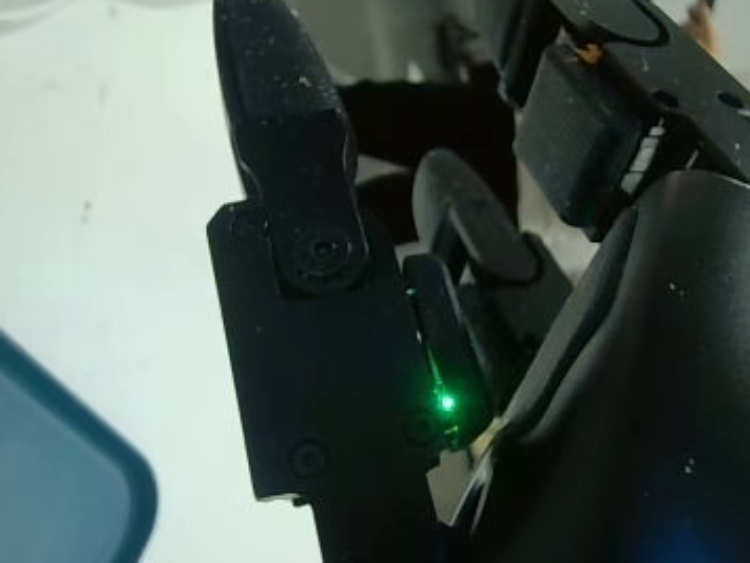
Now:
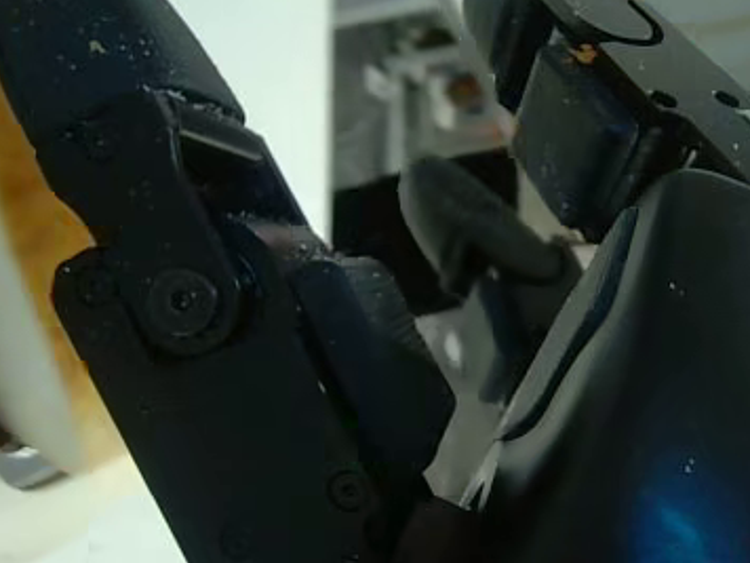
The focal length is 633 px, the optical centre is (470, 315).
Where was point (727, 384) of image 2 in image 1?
on the gripper
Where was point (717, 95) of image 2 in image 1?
on the gripper
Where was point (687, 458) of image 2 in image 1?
on the gripper
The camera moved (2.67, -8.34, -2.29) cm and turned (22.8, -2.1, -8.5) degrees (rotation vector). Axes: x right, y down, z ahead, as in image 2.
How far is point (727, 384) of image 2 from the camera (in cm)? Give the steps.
Match in image 1: it moves with the camera, so can't triangulate
Depth: about 6.1 cm
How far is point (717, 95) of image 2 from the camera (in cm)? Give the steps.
Match in image 1: it moves with the camera, so can't triangulate
Depth: about 9.7 cm
